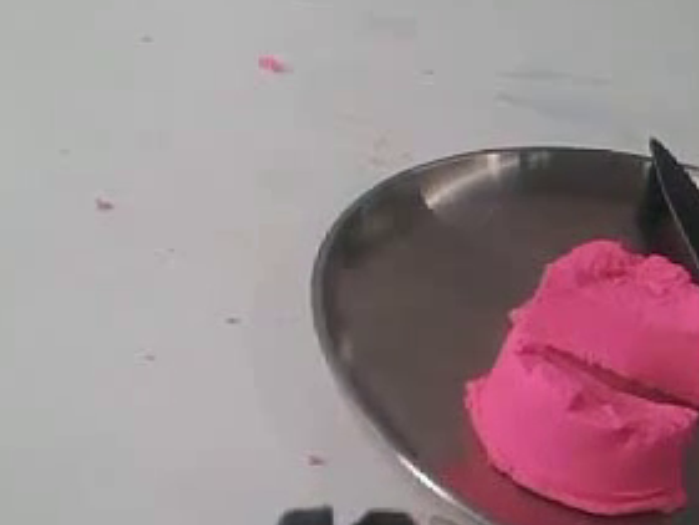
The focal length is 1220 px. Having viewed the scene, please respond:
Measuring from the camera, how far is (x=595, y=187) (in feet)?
1.743

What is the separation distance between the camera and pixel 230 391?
39.5 centimetres

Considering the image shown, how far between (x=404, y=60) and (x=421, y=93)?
0.123 feet

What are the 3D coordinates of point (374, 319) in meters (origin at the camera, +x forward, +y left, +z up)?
(0.433, -0.009, -0.020)

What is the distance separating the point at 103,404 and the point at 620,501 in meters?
0.162

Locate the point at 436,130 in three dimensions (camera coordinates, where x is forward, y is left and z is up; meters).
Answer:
(0.570, -0.040, 0.061)

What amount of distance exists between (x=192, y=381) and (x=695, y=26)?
1.516 ft

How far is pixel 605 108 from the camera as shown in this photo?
62.1 cm

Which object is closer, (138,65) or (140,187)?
(140,187)

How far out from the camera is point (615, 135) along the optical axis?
1.951 ft

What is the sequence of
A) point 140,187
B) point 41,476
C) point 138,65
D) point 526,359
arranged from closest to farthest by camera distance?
point 41,476
point 526,359
point 140,187
point 138,65

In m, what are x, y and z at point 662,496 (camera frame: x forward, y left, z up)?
(0.379, -0.096, -0.072)

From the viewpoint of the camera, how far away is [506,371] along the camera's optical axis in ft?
1.281

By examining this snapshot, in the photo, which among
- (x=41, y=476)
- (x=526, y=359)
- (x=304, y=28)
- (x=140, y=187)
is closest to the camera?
(x=41, y=476)

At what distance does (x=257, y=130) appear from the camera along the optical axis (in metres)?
0.544

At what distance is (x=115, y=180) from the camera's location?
0.491 m

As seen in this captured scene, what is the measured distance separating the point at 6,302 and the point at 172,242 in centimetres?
7.0

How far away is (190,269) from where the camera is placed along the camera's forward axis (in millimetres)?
448

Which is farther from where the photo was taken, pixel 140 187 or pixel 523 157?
pixel 523 157

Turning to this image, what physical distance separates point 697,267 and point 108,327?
0.759ft

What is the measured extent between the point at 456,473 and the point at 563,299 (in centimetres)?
8.0

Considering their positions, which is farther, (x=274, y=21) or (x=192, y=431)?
(x=274, y=21)

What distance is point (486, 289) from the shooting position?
462 mm
